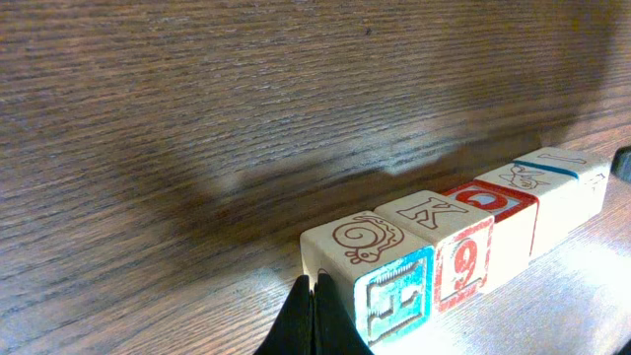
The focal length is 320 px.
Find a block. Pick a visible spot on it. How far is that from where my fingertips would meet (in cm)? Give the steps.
Where the fingertips would meet: pixel (313, 291), depth ≈ 9.5 cm
Block: pixel (448, 222), depth ≈ 10.6 cm
Forward = object depth − fingertip depth = 10.6 − 9.5 = 1.1 cm
Right of the fingertips ≈ 4.5 cm
Down from the fingertips ≈ -1.9 cm
Distance = √(forward² + right² + down²) = √(1.1² + 4.5² + (-1.9)²) = 5.0 cm
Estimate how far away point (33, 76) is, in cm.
6.5
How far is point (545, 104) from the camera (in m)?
0.17
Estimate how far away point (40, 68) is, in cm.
6.5
